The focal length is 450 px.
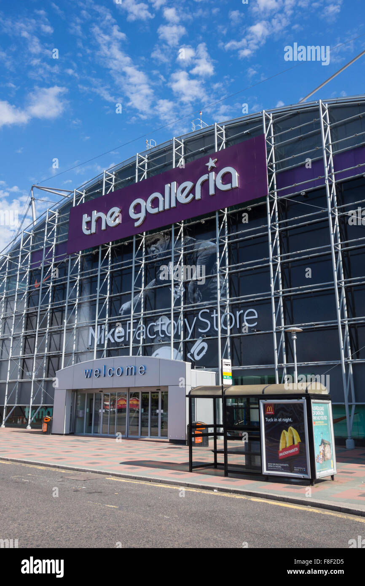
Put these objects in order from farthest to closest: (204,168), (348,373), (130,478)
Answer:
(204,168), (348,373), (130,478)

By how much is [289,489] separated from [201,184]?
19.0 m

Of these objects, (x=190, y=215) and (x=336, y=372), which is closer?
(x=336, y=372)

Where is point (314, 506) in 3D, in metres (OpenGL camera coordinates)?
(2.63, -4.26, -8.90)

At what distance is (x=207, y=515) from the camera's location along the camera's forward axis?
7820 mm

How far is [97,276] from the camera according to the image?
31.0 m

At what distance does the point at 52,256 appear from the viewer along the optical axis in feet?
112

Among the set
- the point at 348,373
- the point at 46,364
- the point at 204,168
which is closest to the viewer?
the point at 348,373

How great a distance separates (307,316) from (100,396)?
1298cm

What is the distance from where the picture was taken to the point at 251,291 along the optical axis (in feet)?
77.0

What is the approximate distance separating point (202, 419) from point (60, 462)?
27.7 feet

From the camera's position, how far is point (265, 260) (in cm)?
2331

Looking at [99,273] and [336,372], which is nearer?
[336,372]

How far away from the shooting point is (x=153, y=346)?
26500 millimetres

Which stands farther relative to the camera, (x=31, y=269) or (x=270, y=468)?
(x=31, y=269)

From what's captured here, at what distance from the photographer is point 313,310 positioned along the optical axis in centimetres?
2128

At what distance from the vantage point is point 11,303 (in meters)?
36.8

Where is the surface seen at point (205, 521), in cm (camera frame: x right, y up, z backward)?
(38, -376, -734)

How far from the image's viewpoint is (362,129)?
2186 centimetres

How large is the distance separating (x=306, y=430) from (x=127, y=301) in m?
19.0

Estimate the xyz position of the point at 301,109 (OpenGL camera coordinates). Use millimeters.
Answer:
(6381, 9779, -23844)

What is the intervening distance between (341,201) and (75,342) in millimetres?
19155

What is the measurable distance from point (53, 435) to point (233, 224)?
16453mm
